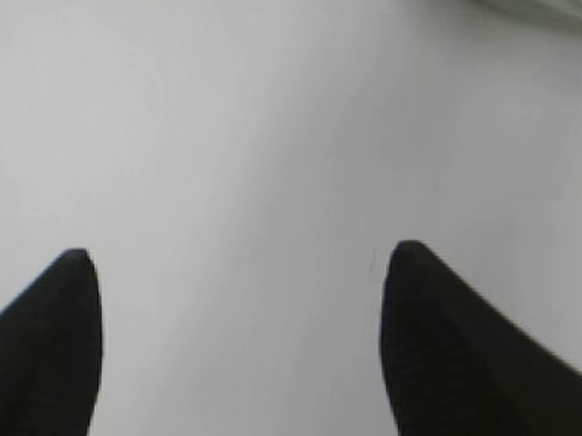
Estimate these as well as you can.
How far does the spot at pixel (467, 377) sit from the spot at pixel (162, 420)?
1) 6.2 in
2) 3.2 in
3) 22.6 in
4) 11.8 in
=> 4) 11.8 in
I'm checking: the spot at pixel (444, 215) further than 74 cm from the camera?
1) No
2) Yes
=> 1) No
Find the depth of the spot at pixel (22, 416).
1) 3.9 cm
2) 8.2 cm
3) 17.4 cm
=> 2) 8.2 cm
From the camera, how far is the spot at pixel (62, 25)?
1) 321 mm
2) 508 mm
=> 1) 321 mm
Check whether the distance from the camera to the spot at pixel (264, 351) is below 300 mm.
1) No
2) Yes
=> 1) No
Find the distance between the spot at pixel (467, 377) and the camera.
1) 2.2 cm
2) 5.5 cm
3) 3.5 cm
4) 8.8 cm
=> 4) 8.8 cm
